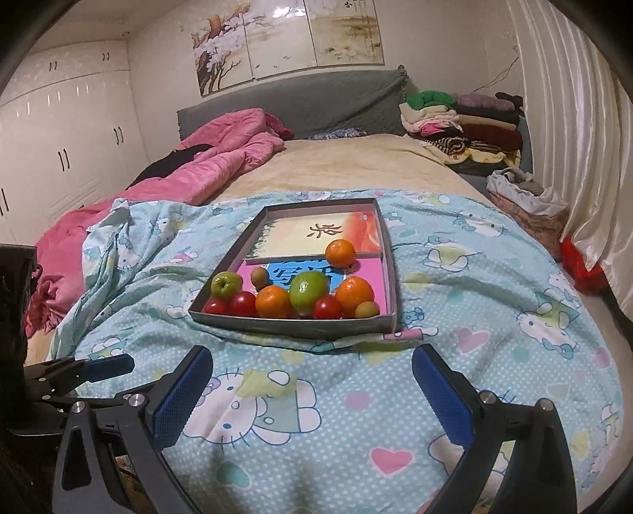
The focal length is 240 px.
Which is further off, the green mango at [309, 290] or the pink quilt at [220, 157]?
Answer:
The pink quilt
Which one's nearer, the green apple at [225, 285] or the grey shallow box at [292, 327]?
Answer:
The grey shallow box
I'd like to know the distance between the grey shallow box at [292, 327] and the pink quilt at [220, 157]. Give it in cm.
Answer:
About 89.0 cm
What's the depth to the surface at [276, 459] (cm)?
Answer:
About 14.8 cm
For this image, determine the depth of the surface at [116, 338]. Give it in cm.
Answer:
About 25.3 cm
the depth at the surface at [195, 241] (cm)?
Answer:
About 45.1 cm
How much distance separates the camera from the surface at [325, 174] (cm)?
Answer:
About 73.3 cm
